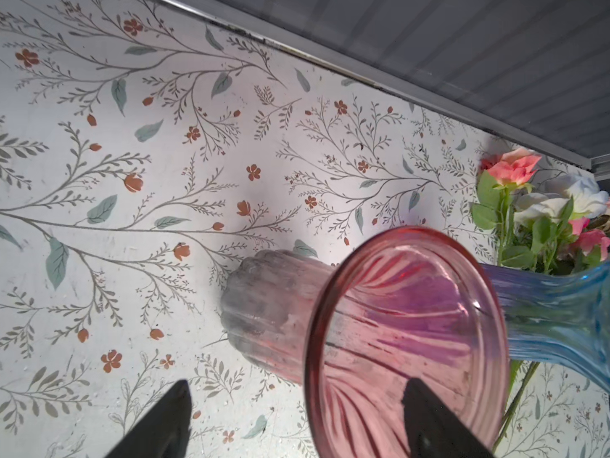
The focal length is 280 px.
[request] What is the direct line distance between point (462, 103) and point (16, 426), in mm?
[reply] About 658 mm, straight-line.
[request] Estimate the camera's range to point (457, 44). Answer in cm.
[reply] 38 cm, roughly.
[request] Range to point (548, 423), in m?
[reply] About 0.47 m.
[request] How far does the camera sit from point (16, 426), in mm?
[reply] 214 mm.
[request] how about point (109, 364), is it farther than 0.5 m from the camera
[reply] No
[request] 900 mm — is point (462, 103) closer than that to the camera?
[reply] Yes
